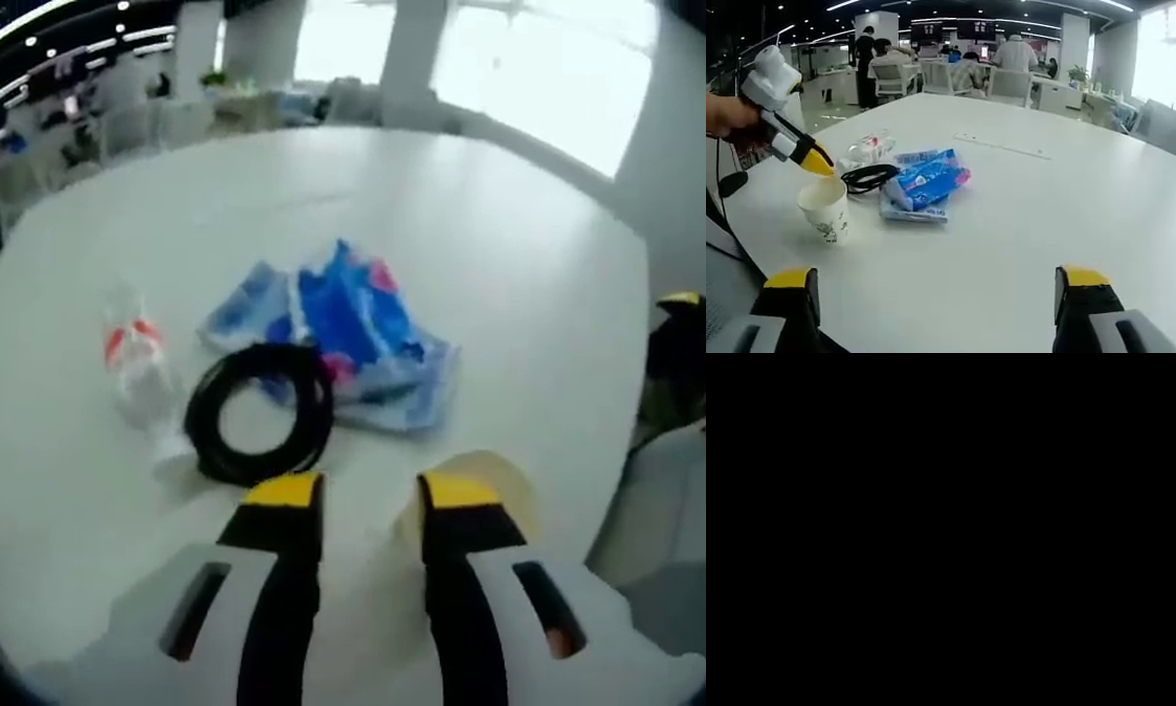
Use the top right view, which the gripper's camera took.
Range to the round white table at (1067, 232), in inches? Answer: 12 in
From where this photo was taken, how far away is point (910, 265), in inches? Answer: 10 in
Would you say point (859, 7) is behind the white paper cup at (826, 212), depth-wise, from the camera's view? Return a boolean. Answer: true
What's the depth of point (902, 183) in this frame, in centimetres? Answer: 34 cm
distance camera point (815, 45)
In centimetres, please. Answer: 457 cm
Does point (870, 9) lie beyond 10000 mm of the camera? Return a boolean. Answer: false
